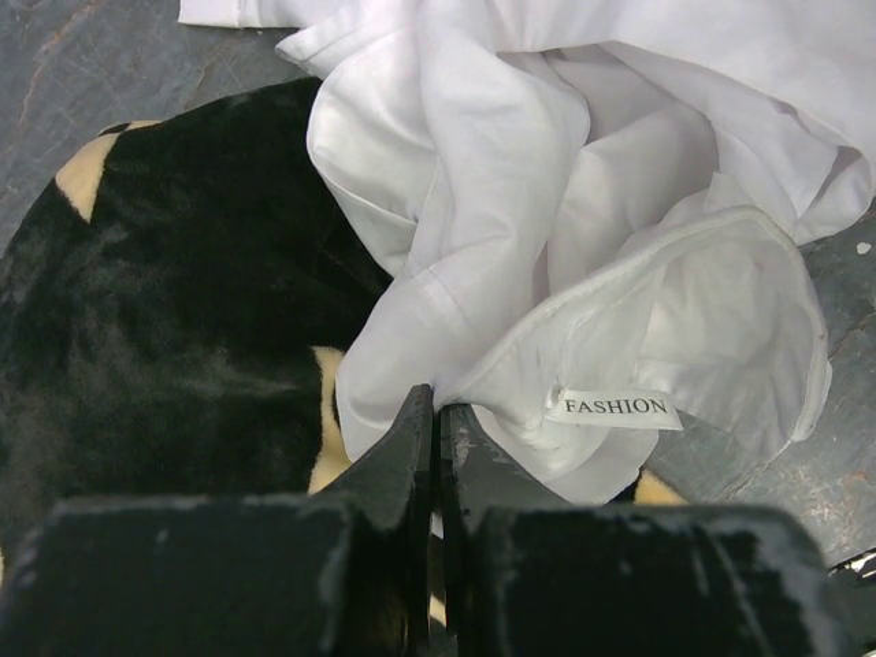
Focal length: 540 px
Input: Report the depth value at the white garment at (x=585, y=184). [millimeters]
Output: around 264 mm
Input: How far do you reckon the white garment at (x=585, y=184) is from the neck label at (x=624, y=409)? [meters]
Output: around 0.147 m
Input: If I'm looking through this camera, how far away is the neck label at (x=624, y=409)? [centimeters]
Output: around 15.3 cm
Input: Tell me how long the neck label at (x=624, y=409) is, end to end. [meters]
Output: around 0.036 m
